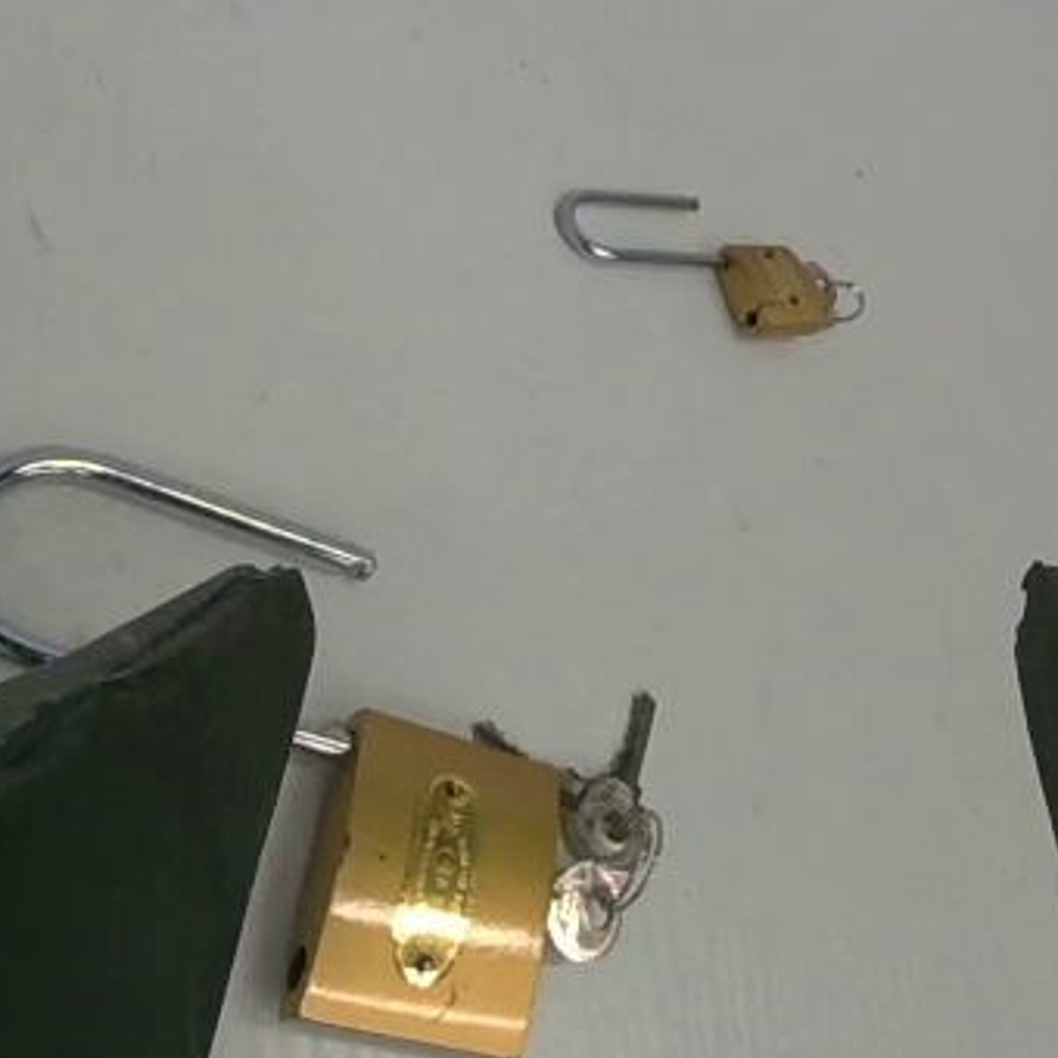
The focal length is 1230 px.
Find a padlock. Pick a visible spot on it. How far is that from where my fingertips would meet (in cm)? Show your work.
Where the fingertips would meet: at (655, 593), depth ≈ 14.9 cm
Padlock: at (437, 844), depth ≈ 22.6 cm
Forward = object depth - fingertip depth = 22.6 - 14.9 = 7.7 cm
Right of the fingertips ≈ -4.0 cm
Down from the fingertips ≈ 5.6 cm
Straight-line distance = √(forward² + right² + down²) = √(7.7² + (-4.0)² + 5.6²) = 10.3 cm
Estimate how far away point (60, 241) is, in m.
0.25
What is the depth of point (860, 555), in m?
0.35
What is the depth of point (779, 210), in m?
0.40
